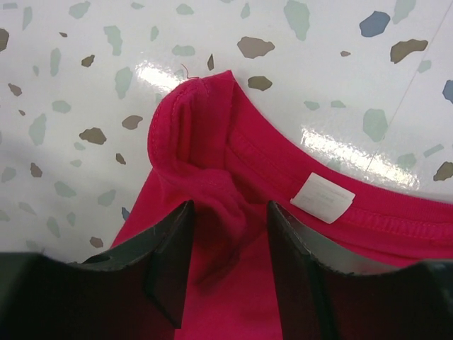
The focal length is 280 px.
10 mm wide hole, the white neck tag at (x=323, y=197) pass or not
no
How far is it from the white neck tag at (x=323, y=197) over to the collar at (x=211, y=142), in millimeters? Reply in plain English.
~71 mm
